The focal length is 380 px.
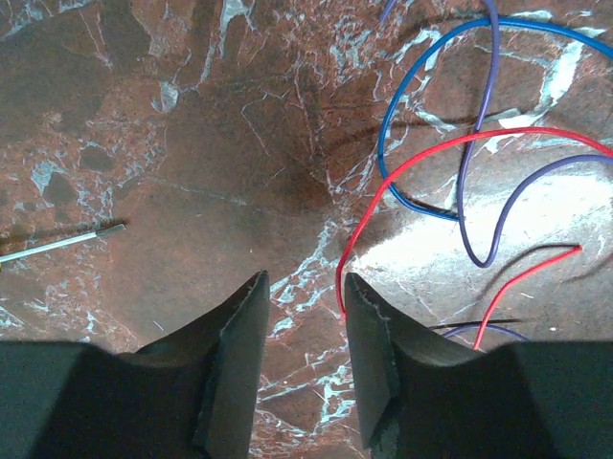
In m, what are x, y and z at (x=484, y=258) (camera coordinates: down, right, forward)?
(0.011, 0.070, 0.148)

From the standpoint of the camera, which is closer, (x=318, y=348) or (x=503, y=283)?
(x=503, y=283)

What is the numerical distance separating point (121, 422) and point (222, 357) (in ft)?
0.103

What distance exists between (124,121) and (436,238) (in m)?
0.126

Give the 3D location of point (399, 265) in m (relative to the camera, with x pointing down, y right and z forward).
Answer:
(0.014, 0.038, 0.155)

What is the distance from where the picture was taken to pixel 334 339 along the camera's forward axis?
182mm

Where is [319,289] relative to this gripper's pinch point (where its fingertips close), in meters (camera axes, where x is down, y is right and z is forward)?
(0.008, 0.012, 0.018)

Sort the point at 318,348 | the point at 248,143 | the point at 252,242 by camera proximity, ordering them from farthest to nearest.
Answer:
the point at 318,348 → the point at 252,242 → the point at 248,143

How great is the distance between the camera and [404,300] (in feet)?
0.539

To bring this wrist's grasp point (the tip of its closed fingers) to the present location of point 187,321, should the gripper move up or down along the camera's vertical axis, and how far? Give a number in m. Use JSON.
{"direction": "down", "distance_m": 0.028}

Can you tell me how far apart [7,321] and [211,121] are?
180 mm

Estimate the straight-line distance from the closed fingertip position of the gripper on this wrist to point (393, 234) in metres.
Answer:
0.043

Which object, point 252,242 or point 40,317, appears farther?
point 40,317

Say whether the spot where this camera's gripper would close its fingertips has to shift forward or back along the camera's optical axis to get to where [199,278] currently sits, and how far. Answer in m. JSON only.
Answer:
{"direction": "forward", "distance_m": 0.024}

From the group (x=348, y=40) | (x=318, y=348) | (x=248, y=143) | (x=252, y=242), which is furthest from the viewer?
(x=318, y=348)

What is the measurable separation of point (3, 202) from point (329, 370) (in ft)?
0.567

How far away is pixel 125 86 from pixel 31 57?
0.113 feet

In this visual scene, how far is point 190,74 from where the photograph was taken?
126 millimetres

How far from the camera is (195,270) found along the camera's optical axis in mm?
171

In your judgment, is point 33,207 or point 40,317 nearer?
point 33,207

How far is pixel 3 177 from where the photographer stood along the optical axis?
158 millimetres

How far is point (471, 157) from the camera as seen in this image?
0.128 metres

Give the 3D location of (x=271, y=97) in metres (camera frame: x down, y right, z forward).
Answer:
(-0.045, -0.012, 0.127)

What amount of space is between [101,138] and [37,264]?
85 millimetres

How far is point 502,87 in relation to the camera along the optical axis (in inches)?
4.56

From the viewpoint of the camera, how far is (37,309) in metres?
0.201

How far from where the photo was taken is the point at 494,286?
154 millimetres
